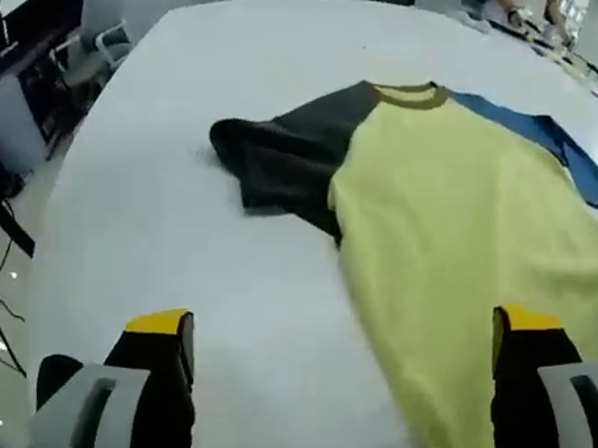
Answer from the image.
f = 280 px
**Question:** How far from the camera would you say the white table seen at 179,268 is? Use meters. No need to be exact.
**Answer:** 0.19

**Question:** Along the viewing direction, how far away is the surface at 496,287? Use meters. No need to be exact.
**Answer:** 0.18

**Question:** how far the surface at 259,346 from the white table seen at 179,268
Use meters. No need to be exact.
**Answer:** 0.08

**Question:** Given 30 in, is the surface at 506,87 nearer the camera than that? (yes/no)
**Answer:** yes

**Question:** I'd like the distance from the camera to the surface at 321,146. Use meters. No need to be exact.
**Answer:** 0.25

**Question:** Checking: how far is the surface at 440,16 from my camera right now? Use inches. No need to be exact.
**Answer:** 32

